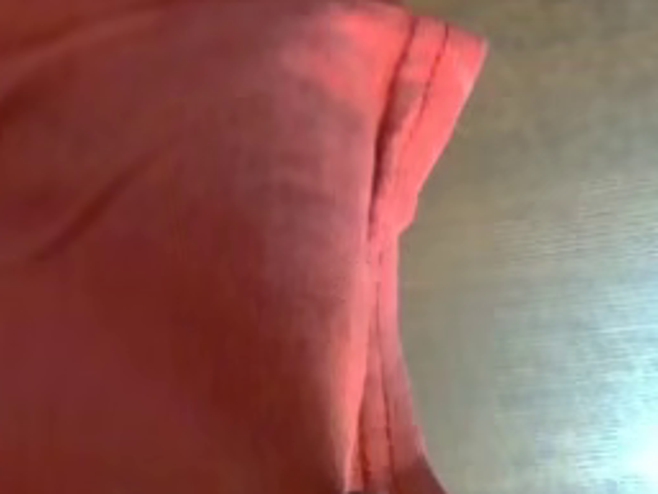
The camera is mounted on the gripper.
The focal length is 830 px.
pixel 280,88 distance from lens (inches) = 10
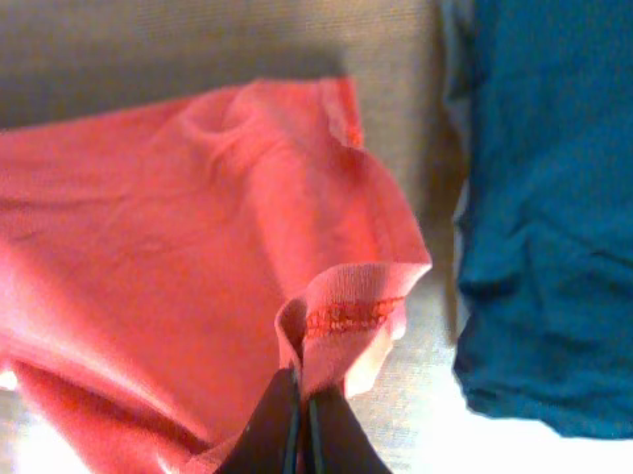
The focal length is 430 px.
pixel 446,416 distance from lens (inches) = 10
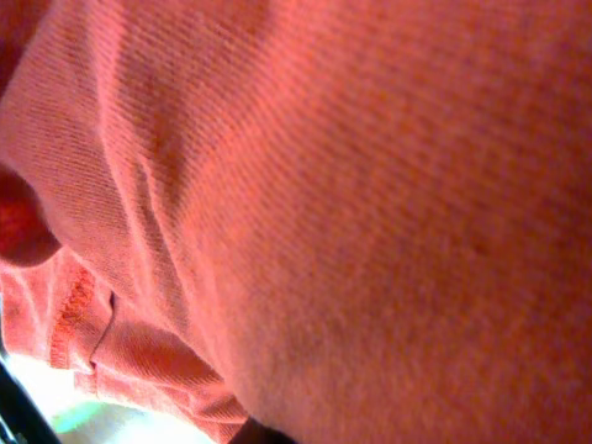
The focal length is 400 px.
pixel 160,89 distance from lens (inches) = 3
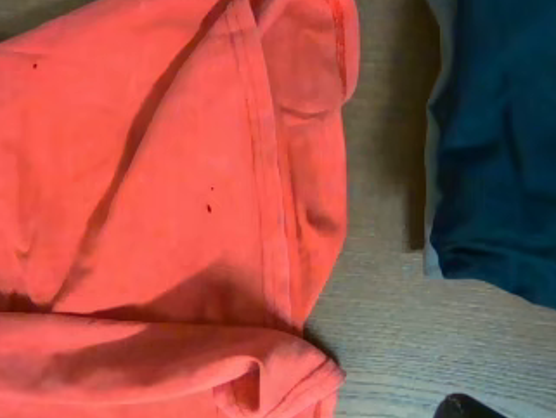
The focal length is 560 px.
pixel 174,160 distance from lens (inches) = 12
